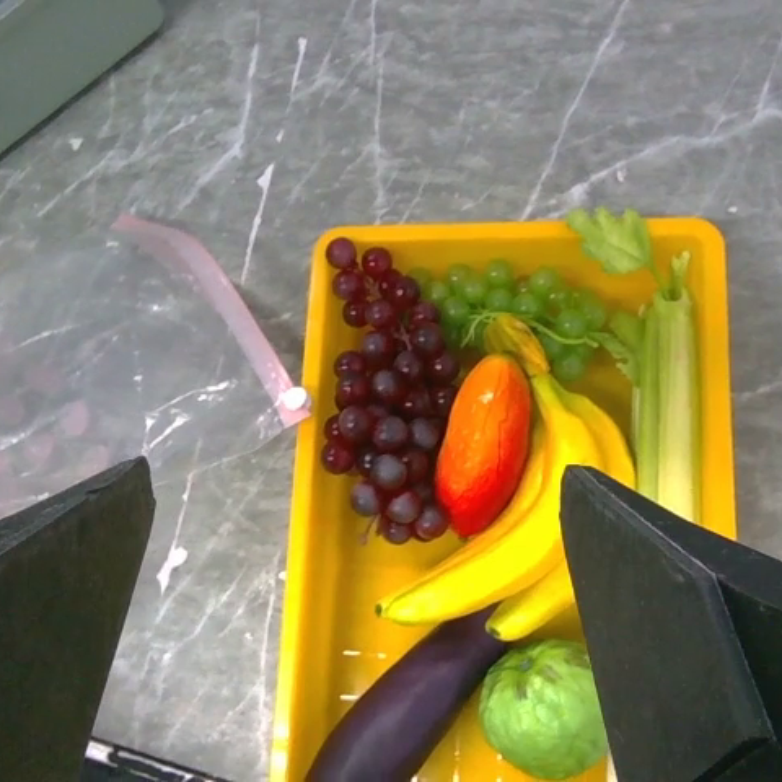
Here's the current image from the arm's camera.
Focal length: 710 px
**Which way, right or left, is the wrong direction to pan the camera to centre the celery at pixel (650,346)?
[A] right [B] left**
B

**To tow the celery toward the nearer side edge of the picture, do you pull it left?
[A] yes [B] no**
B

